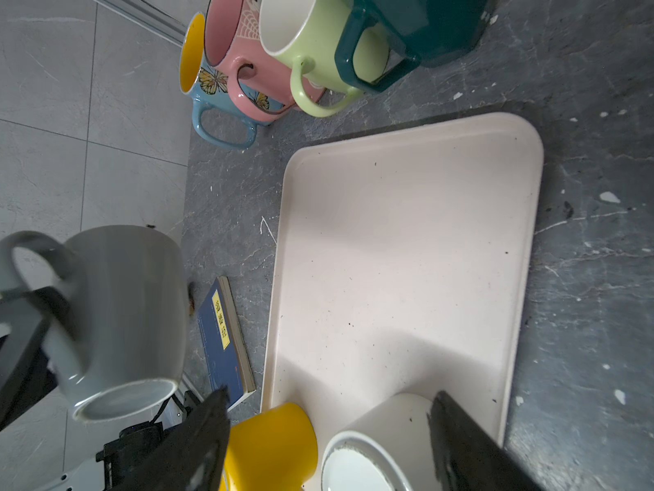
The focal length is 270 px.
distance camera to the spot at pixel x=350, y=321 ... 285 mm
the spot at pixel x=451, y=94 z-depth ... 224 mm
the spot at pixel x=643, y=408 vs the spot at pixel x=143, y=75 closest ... The spot at pixel x=643, y=408
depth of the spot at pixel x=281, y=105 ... 321 mm
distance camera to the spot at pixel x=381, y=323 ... 259 mm
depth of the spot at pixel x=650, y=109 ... 147 mm
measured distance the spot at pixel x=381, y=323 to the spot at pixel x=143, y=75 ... 745 mm
